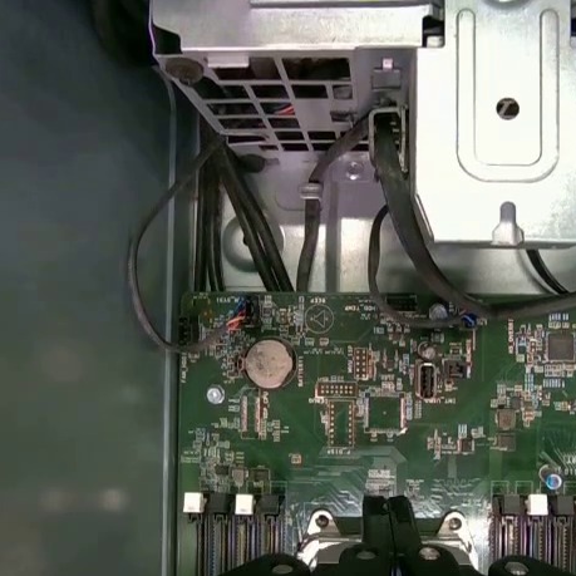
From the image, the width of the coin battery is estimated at 0.9 inches.
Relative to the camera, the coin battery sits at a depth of 8.1 inches.
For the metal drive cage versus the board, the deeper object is the board.
